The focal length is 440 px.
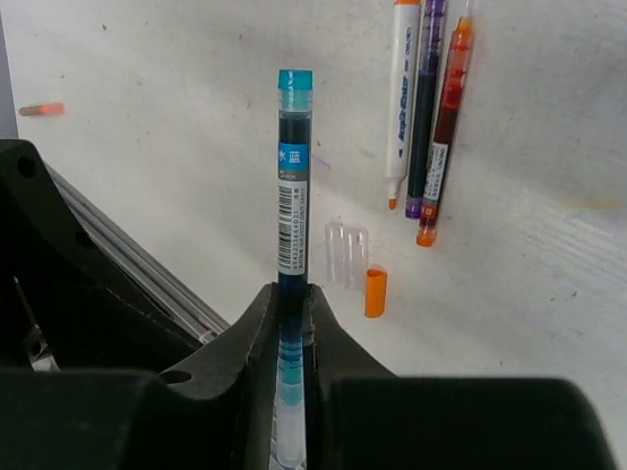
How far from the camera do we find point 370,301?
282mm

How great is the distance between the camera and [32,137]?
0.602 meters

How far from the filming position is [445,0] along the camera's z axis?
0.213 meters

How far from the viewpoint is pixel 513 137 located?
0.210 m

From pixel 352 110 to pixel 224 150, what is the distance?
126 mm

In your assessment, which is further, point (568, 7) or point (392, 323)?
point (392, 323)

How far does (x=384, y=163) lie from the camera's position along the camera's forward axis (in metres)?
0.260

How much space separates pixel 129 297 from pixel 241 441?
11.5cm

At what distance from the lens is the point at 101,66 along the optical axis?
43.4 cm

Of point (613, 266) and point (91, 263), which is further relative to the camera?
point (613, 266)

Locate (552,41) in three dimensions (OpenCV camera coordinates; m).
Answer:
(0.102, -0.083, 0.190)

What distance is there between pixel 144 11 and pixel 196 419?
399 millimetres

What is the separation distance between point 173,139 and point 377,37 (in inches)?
8.54

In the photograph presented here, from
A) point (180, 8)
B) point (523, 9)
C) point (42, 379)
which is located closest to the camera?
point (42, 379)

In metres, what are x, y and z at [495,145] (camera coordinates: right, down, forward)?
(0.089, -0.044, 0.217)

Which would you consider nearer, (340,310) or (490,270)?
(490,270)

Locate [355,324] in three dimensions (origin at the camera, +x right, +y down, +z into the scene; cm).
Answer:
(3.0, 6.3, 30.9)

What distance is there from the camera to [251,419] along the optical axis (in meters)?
0.084

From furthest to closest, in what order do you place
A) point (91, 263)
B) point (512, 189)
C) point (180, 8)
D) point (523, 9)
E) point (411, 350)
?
point (180, 8) → point (411, 350) → point (512, 189) → point (523, 9) → point (91, 263)

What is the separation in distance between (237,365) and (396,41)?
0.193m

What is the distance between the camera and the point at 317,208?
0.303 metres

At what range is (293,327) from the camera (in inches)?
5.73

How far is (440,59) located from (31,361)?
230 mm
